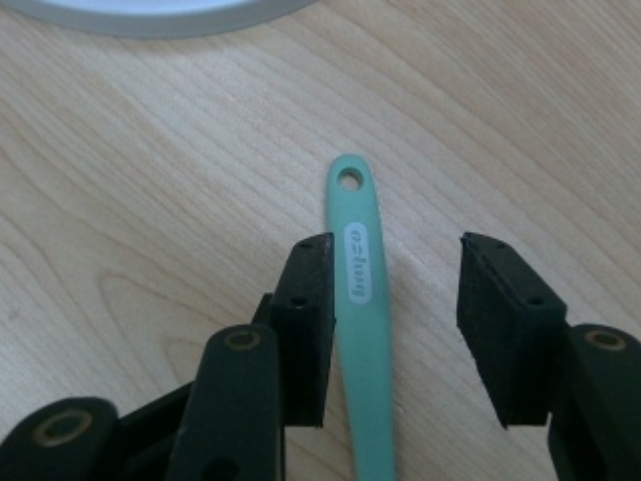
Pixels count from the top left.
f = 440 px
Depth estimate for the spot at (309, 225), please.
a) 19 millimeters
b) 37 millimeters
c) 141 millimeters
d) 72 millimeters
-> c)
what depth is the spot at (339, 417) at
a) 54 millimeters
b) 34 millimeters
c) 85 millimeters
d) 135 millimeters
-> d)
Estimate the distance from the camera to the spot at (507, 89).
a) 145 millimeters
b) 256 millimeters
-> a)
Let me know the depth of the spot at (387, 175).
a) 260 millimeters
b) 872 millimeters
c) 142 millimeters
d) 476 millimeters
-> c)
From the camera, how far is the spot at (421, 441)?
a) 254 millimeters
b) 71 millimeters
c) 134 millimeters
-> c)
